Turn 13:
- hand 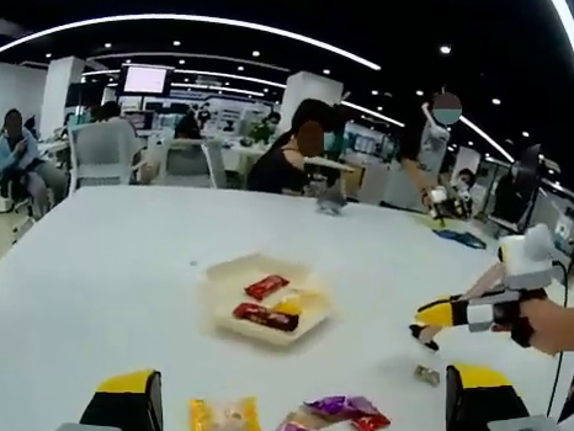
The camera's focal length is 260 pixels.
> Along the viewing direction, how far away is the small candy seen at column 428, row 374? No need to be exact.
about 29 cm
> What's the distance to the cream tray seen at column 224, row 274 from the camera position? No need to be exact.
about 44 cm
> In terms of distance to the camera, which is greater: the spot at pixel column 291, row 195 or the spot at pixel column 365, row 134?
the spot at pixel column 365, row 134
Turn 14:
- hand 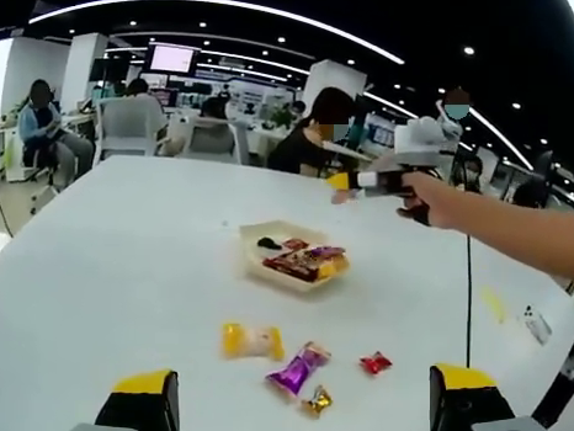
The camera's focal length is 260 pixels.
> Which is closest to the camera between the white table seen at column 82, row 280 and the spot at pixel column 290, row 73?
the white table seen at column 82, row 280
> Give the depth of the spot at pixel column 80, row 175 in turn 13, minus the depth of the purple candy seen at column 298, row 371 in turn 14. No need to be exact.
115 cm
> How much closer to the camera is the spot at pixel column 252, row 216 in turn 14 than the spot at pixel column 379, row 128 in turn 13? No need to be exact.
462 cm
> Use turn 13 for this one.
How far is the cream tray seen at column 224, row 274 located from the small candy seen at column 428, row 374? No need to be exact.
about 37 cm
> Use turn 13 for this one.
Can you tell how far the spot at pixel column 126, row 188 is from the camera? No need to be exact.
about 87 cm
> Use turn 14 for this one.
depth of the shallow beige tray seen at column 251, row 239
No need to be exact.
about 51 cm
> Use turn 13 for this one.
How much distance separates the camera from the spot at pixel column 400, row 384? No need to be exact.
about 27 cm
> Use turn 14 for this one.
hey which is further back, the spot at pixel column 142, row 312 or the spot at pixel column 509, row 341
the spot at pixel column 509, row 341
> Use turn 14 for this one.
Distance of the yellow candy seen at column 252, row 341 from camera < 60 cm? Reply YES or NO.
YES
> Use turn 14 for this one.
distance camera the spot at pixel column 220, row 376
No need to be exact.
about 24 cm
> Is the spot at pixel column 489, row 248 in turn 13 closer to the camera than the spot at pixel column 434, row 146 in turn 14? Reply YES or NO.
NO
